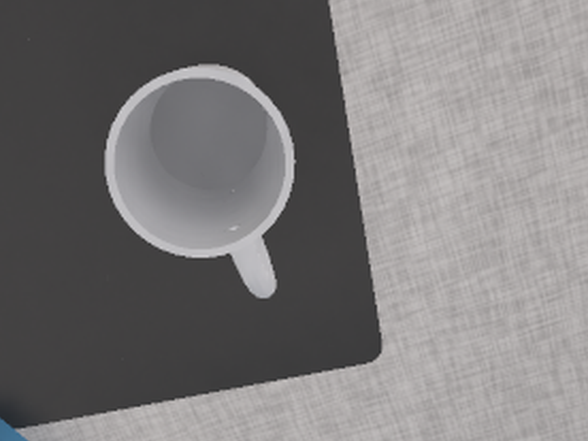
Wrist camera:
Q1. How far into the scene is the point at column 84, row 209, counting from the camera? A rough figure will do. Tell me briefly.
A1. The point at column 84, row 209 sits about 13 in away.

Q2. How far does the camera sit from the point at column 495, row 69? A rough figure will do. Tell me briefly.
A2. The point at column 495, row 69 sits about 13 in away.

Q3. What's the distance to the point at column 305, row 420 from the camera position? A rough figure will do. Tell me briefly.
A3. The point at column 305, row 420 sits about 15 in away.

Q4. In this image, is the mug at column 203, row 167 over 9 in away from the camera? Reply YES or NO.
A4. YES

Q5. what depth is the point at column 427, row 75 at
A rough figure will do. Tell me briefly.
A5. Close to 13 in.

Q6. Can you tell me which is farther away, the point at column 182, row 7 or the point at column 418, row 286? Tell me briefly.
A6. I think the point at column 418, row 286.

Q7. From where this photo was taken, how far away is the point at column 335, row 141? A rough figure will do. Tell me briefly.
A7. 13 in.

Q8. What's the straight distance from the mug at column 203, row 167 over to the point at column 495, row 69? A rough figure will do. Tell me briefly.
A8. Around 6 in, point to point.

